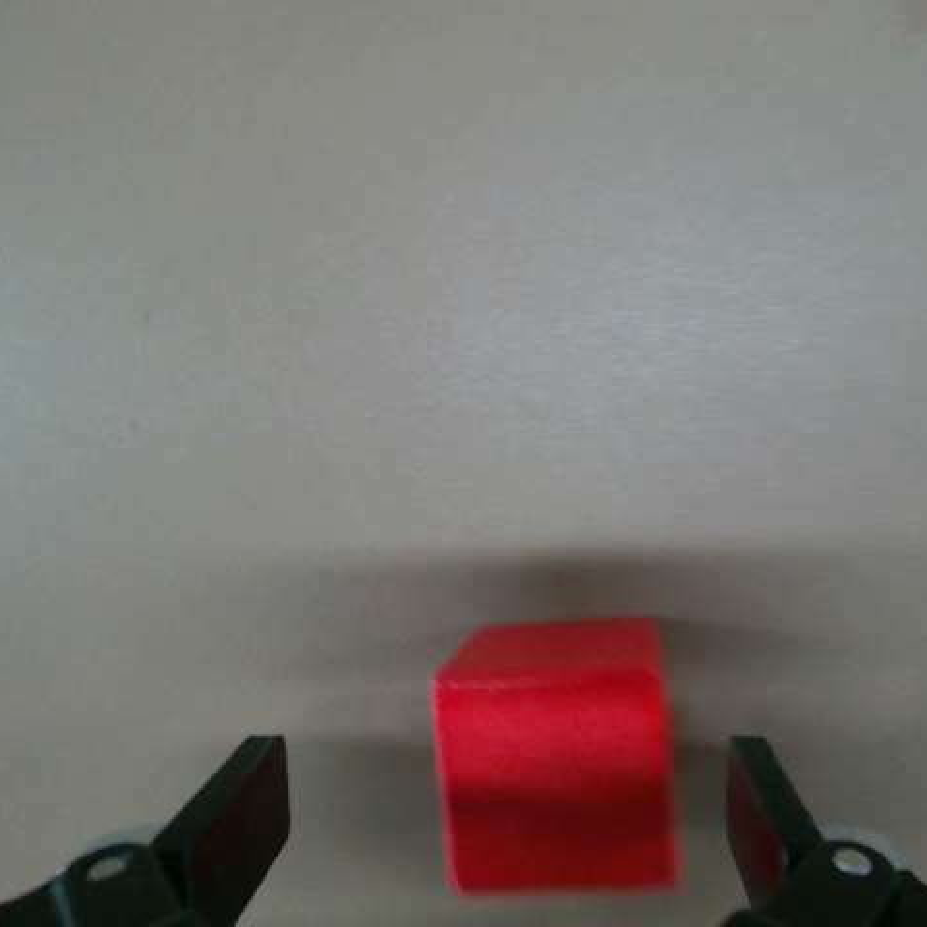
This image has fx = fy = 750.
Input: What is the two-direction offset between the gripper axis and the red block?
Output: 10 mm right / 14 mm up.
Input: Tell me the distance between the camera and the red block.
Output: 147 mm.
